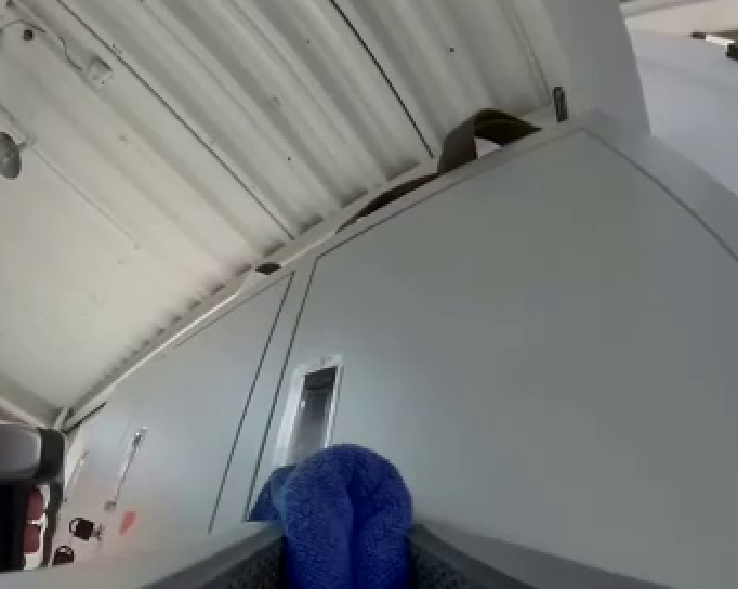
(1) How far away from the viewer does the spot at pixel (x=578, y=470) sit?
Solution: around 8.7cm
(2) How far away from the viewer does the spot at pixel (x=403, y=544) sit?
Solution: around 7.6cm
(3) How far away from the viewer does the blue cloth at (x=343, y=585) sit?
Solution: around 6.5cm
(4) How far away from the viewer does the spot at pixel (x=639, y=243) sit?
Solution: around 13.7cm
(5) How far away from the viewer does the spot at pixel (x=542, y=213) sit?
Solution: around 19.2cm
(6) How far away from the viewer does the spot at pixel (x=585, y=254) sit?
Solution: around 15.2cm
